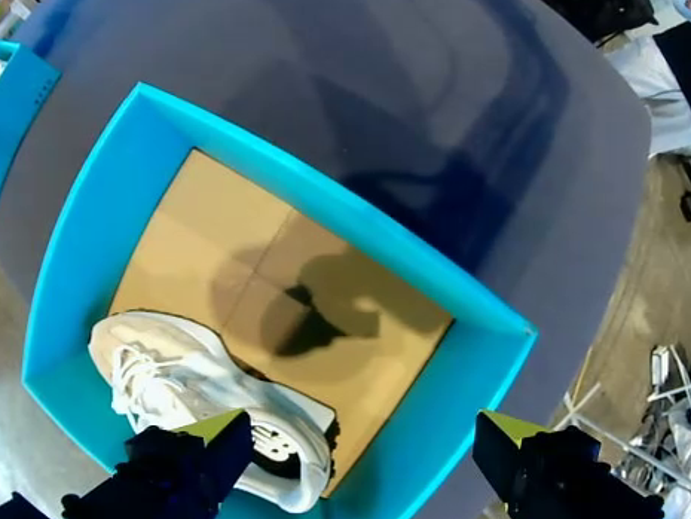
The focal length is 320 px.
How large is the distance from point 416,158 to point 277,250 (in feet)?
0.610

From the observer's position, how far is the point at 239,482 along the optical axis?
0.221 meters

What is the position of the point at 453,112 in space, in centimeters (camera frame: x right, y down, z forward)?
(13.2, -18.9, 34.8)

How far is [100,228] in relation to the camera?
232mm

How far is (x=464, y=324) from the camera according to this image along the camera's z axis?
30.4cm

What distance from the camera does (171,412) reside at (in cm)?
20.3

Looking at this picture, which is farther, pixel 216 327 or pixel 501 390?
pixel 216 327

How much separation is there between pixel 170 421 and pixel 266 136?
11.89 inches

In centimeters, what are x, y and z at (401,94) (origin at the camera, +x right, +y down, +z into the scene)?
(6.5, -20.5, 34.4)

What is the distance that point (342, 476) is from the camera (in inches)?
12.33

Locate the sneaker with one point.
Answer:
[211, 408]

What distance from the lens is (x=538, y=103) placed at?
360 mm

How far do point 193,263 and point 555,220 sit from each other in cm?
44.9

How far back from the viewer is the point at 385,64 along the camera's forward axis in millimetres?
345

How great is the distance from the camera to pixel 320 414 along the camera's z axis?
0.299m

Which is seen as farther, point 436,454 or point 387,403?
point 387,403

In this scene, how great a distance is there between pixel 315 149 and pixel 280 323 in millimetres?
192

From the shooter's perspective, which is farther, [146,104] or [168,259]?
[168,259]
